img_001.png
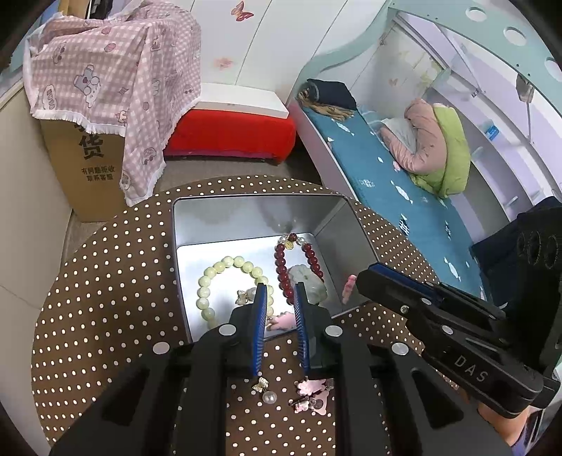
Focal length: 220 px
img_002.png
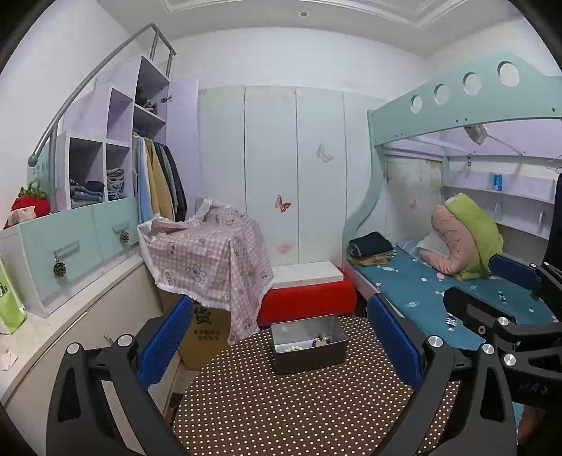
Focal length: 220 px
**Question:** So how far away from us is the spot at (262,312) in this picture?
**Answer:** approximately 144.4 cm

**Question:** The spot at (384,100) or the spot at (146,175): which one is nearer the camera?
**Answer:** the spot at (146,175)

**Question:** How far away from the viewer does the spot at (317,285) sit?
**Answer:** approximately 148.8 cm

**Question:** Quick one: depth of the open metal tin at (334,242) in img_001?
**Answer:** approximately 20.5 cm

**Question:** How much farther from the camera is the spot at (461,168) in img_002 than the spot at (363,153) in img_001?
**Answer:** 43.4 cm

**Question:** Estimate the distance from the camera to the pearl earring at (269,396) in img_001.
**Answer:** approximately 13.3 cm

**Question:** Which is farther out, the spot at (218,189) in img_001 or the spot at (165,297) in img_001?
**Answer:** the spot at (218,189) in img_001

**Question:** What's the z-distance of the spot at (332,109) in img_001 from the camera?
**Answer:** approximately 113.5 cm

